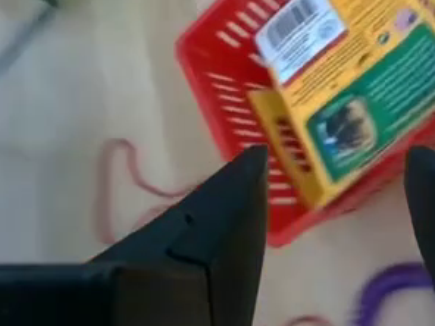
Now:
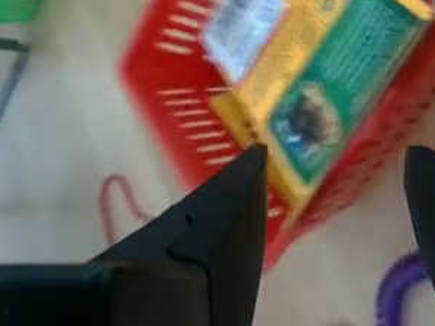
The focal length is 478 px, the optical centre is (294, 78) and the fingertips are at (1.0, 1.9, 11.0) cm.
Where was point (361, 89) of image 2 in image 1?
[400, 113]
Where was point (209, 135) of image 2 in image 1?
[245, 122]
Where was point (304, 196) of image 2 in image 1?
[331, 191]
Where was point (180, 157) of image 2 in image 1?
[217, 134]
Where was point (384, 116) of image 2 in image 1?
[413, 139]
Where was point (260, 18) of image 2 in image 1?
[318, 33]
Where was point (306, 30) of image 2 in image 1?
[359, 53]
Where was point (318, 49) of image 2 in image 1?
[367, 71]
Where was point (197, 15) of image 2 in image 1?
[257, 17]
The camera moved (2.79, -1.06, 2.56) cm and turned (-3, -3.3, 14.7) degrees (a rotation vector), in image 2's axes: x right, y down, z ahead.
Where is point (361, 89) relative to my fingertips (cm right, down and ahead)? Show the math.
Match in image 1: (400, 113)
Lens distortion: small
Without the rotation = (400, 113) rotated by (3, 3.3, -14.7) degrees = (431, 57)
Parallax in x = 431 - 361 = 70 px
Pixels from centre = 431 - 294 = 137 px
Depth = (focal length * move right - pixels from centre * move ahead) / parallax = (478 * 2.79 - 137 * 2.56) / 70 = (1333.62 - 350.72) / 70 = 982.9 / 70 = 14.0 cm
Right of the camera = (x - centre x) * depth / focal length = (361 - 294) * 14.0 / 478 = 2.0 cm
Down from the camera = (y - centre y) * depth / focal length = (89 - 78) * 14.0 / 478 = 0.3 cm
From the fingertips = (right, down, depth) - fingertips = (2.0, 0.3, 14.0) - (1.0, 1.9, 11.0) = (1.0, -1.6, 3.0) cm
Would closing now pinch that exact spot? no
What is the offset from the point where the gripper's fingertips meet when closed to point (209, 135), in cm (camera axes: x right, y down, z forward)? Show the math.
Match in image 1: (245, 122)
Lens distortion: small
Without the rotation = (245, 122) rotated by (3, 3.3, -14.7) degrees = (282, 104)
Parallax in x = 282 - 209 = 73 px
Pixels from centre = 282 - 294 = -12 px
Depth = (focal length * move right - pixels from centre * move ahead) / parallax = (478 * 2.79 - (-12) * 2.56) / 73 = (1333.62 - (-30.72)) / 73 = 1364.34 / 73 = 18.7 cm
Right of the camera = (x - centre x) * depth / focal length = (209 - 294) * 18.7 / 478 = -3.3 cm
Down from the camera = (y - centre y) * depth / focal length = (135 - 78) * 18.7 / 478 = 2.2 cm
From the fingertips = (right, down, depth) - fingertips = (-3.3, 2.2, 18.7) - (1.0, 1.9, 11.0) = (-4.3, 0.3, 7.7) cm
Would closing now pinch that exact spot? no
